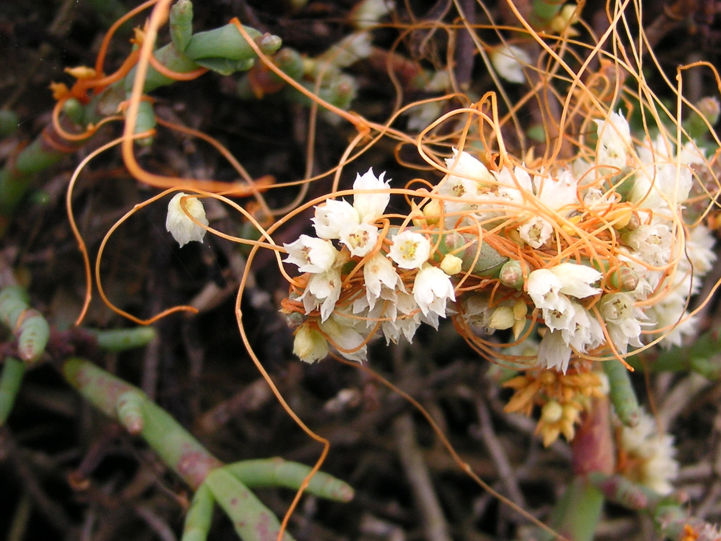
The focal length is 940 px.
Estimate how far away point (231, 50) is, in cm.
9.6
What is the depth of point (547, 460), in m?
0.138
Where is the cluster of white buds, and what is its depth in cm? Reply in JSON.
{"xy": [363, 276], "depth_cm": 8.6}
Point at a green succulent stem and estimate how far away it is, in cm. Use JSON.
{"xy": [622, 392], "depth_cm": 10.5}
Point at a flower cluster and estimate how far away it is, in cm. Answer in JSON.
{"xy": [512, 257], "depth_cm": 8.8}
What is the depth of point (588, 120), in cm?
11.4
